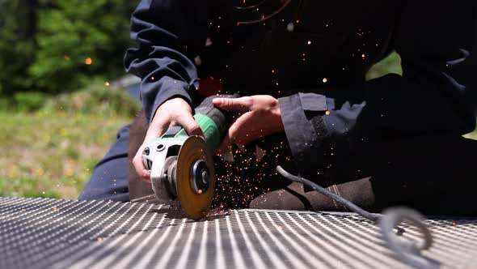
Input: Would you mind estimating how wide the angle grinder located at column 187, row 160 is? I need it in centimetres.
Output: 10.5 cm
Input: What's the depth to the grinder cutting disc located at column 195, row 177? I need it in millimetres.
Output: 1159 mm
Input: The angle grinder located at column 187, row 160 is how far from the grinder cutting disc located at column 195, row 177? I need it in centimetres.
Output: 3.1 cm
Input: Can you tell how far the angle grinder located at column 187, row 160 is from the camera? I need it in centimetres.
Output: 114.5 cm
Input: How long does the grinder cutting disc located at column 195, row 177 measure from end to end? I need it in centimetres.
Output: 12.2 cm
